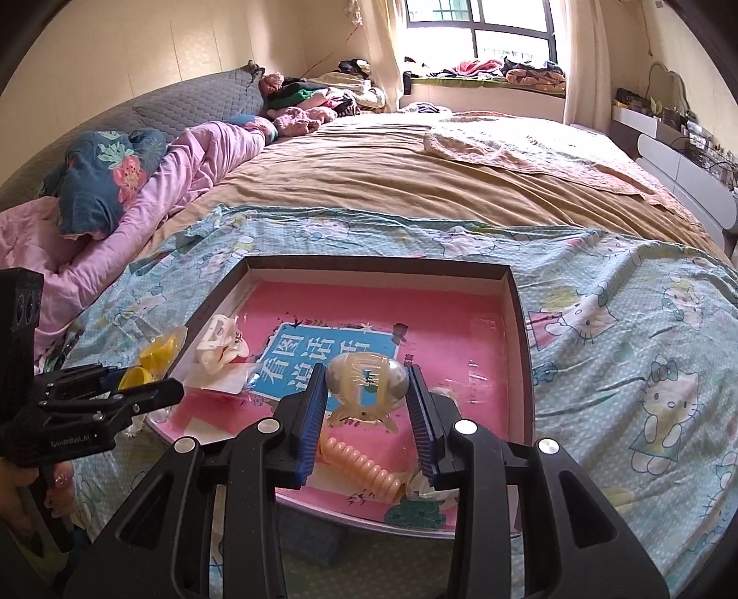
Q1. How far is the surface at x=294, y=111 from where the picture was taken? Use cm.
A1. about 133.9cm

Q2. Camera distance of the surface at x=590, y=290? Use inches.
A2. about 9.1in

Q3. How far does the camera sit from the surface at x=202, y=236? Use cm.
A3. about 48.4cm

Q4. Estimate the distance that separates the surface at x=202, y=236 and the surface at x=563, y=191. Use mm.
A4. about 712mm

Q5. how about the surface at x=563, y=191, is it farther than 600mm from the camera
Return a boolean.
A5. false

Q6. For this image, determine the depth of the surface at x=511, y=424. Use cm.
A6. about 16.6cm

